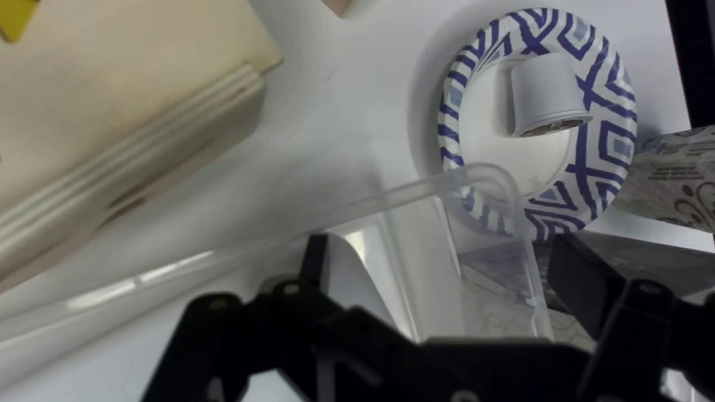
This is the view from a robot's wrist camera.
the small white cup camera distance - 27 centimetres
estimated depth of the patterned bowl - 30 centimetres
true distance the spot at pixel [201, 68] to the spot at pixel [14, 205] - 6 centimetres
